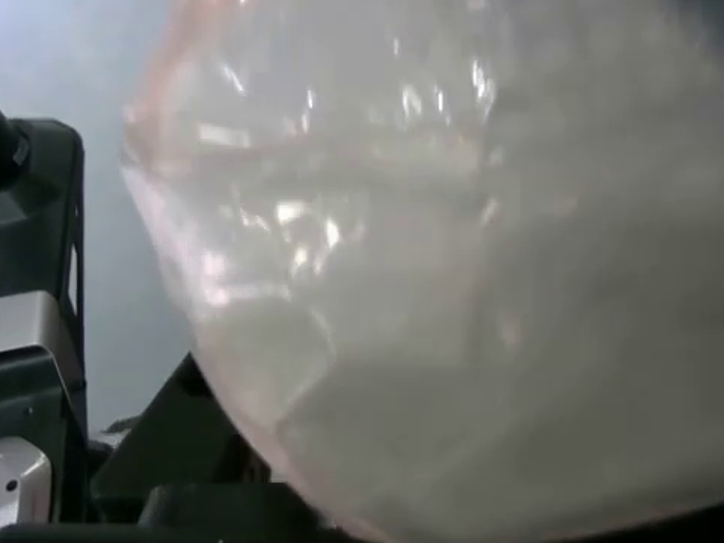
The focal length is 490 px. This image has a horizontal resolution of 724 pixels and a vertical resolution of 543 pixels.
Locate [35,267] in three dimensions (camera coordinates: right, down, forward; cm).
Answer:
(-28.7, -0.3, 47.0)

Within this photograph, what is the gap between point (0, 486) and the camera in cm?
34.7

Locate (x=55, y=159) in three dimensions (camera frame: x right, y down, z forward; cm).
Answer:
(-30.1, -11.1, 52.3)

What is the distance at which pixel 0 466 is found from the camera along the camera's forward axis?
1.170 feet

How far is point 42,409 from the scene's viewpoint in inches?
15.98

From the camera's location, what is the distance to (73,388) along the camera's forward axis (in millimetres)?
439

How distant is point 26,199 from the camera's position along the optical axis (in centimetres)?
49.9

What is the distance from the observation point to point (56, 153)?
0.53 metres

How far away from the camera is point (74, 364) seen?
450 mm

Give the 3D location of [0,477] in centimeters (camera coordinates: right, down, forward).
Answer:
(-23.5, 13.5, 35.1)

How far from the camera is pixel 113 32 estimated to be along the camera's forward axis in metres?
0.78

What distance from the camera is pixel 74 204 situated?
0.51 m

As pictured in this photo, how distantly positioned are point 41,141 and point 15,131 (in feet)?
0.07
